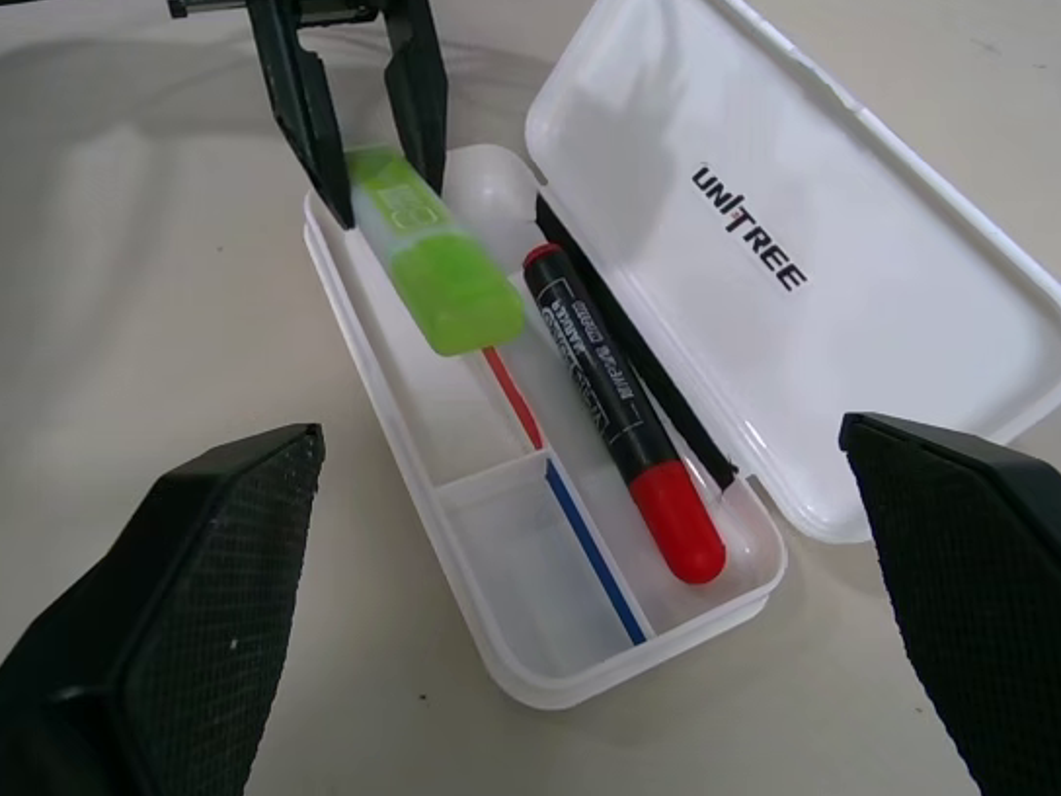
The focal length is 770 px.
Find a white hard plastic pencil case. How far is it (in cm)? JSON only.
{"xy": [498, 586], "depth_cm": 21.5}
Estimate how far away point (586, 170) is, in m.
0.286
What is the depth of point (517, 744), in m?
0.190
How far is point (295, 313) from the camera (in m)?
0.265
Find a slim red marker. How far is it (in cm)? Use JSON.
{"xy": [619, 410], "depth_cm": 23.2}
